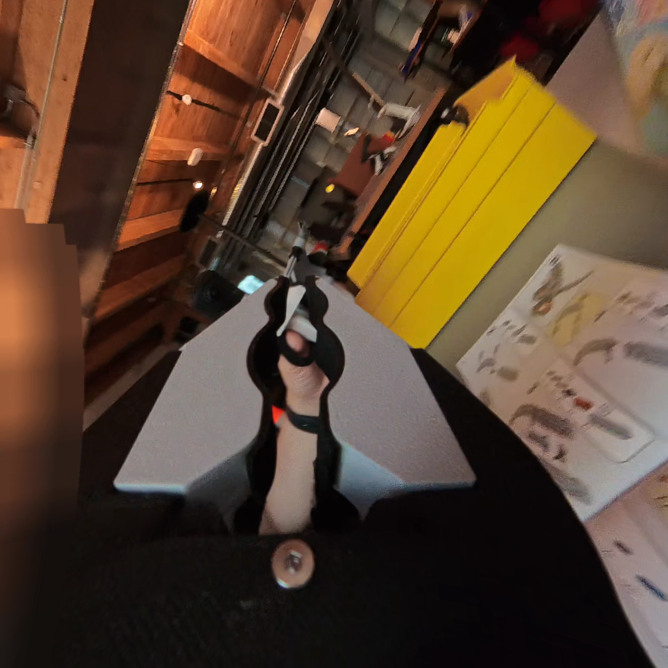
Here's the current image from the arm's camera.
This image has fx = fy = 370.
Let me know the depth of the surface at (488, 657). about 47 millimetres
Out of the surface at (483, 529) and the surface at (97, 56), which one is the farther away? the surface at (97, 56)
How far does the camera sit from the surface at (382, 339)? about 101 millimetres
What is the direct line distance between the surface at (488, 657) and the surface at (529, 454)? about 37 millimetres
Distance of the surface at (483, 529) relative to the surface at (382, 339)? about 49 millimetres
How far is it from the surface at (97, 56) over to the surface at (131, 14)? about 374 millimetres
Need depth of the surface at (131, 14) from the camera. about 2149 millimetres
